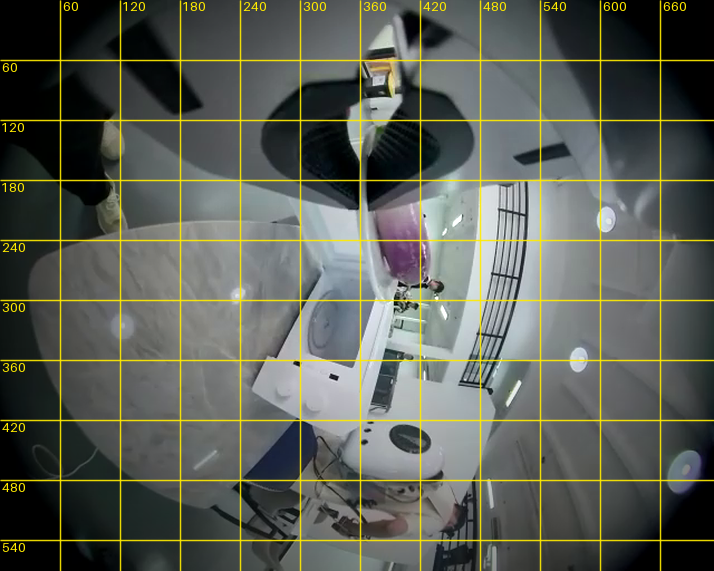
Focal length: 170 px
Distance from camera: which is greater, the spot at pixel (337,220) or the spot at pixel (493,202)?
The spot at pixel (493,202)
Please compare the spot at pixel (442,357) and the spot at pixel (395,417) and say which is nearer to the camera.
The spot at pixel (395,417)
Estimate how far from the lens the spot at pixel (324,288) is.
0.56 m
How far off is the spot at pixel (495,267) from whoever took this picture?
3.19 m
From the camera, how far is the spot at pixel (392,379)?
3.21 m
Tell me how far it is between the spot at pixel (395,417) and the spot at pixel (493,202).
4.99 m
